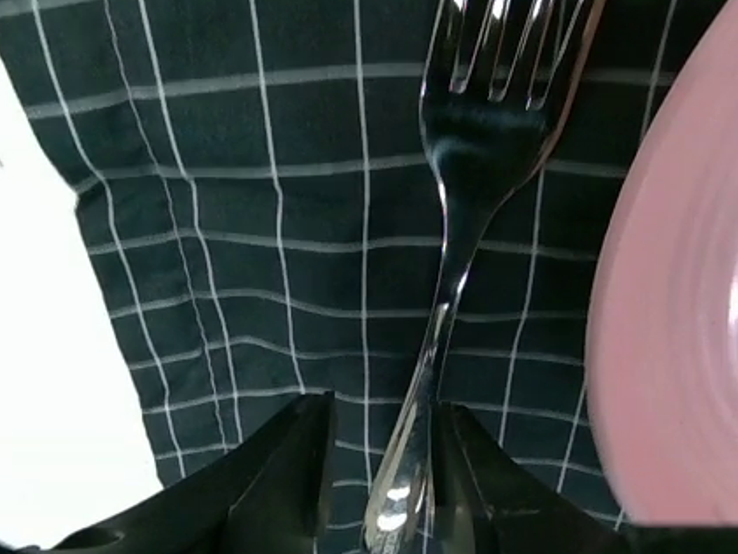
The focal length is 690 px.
I want to know how far the silver fork near <449, 262> is from the camera. Round it.
=> ~5 inches
I'd like the distance from the camera to the spot at <190, 237>. Round it.
=> ~6 inches
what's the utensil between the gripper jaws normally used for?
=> It's normally used for picking up and eating food.
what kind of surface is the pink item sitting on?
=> It's on a dark cloth with a grid of thin, light lines.
which is deeper the spot at <11, 237> or the spot at <693, 253>
=> the spot at <11, 237>
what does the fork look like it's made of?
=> It looks like shiny, polished metal.
